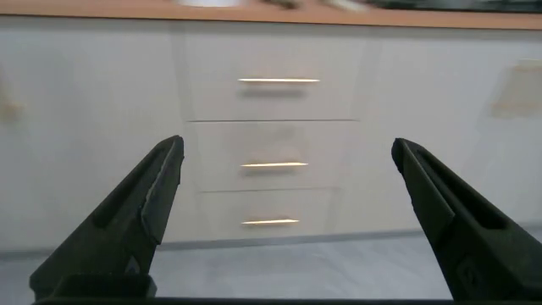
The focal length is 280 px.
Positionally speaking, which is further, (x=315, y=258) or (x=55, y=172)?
(x=315, y=258)

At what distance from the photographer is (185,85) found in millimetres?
615

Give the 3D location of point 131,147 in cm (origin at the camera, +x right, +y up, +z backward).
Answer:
(-34.7, 0.6, -69.4)

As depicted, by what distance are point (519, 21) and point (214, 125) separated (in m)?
0.734

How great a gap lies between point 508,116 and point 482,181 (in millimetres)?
273

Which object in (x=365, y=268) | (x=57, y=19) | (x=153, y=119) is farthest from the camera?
(x=365, y=268)

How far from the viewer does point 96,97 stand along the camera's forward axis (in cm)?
60.7

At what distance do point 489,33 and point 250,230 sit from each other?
0.862 metres

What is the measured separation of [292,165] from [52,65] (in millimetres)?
596

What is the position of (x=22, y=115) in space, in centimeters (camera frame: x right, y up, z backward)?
(-54.9, 7.6, -61.0)

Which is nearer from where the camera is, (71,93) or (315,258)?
(71,93)

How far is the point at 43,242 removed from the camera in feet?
2.833

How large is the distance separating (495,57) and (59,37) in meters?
0.969

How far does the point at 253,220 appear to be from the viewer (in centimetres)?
92.0

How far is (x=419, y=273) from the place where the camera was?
0.942m

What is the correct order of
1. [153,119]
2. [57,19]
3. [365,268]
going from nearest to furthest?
1. [57,19]
2. [153,119]
3. [365,268]

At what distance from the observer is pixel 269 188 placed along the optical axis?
2.756 feet

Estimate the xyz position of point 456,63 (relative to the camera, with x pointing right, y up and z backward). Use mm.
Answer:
(459, 212, -669)

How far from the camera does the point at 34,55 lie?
0.540 m

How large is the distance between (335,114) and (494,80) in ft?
1.398

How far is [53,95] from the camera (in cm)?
59.2

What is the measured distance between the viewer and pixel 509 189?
1002 millimetres

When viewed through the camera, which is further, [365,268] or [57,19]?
[365,268]
